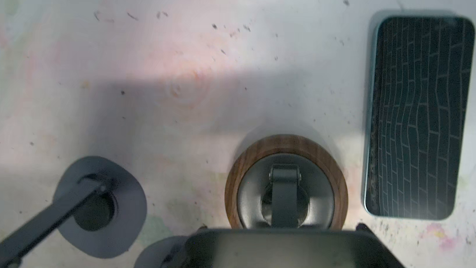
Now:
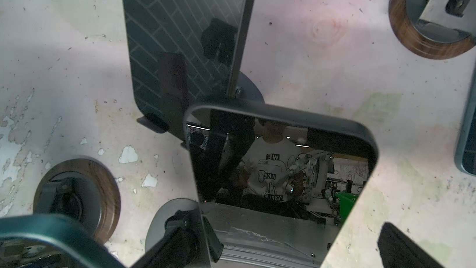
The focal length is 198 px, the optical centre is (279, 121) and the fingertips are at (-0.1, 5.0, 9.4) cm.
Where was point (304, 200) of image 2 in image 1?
out of view
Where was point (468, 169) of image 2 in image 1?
[374, 212]
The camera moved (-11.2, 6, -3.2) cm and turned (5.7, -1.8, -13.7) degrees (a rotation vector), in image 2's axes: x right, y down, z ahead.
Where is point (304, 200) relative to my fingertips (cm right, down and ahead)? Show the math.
In image 1: out of view, so can't triangulate
Depth by eye ≈ 8.7 cm
Right of the camera ≈ 1.1 cm
Down from the camera ≈ 3.3 cm
Offset = (right, down, depth) - fingertips = (1.1, 3.3, 8.7) - (-0.1, 5.0, 9.4) = (1.2, -1.7, -0.7) cm
Between the fingers? no
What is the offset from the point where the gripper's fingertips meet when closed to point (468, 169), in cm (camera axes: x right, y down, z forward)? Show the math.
In image 1: (374, 212)
Lens distortion: small
Without the rotation = (374, 212) rotated by (-5.7, 1.8, 13.7) degrees = (359, 261)
Shift in x = 359 - 468 = -109 px
Pixels from centre = 359 - 279 = 80 px
Depth = (focal length · move right - pixels from centre · move ahead) / shift = (198 · (-11.2) - 80 · (-3.2)) / (-109) = (-2217.6 - (-256)) / (-109) = -1961.6 / (-109) = 18.0 cm
Right of the camera ≈ 17.2 cm
Down from the camera ≈ 4.1 cm
Offset = (right, down, depth) - fingertips = (17.2, 4.1, 18.0) - (-0.1, 5.0, 9.4) = (17.3, -0.9, 8.6) cm
Between the fingers? no
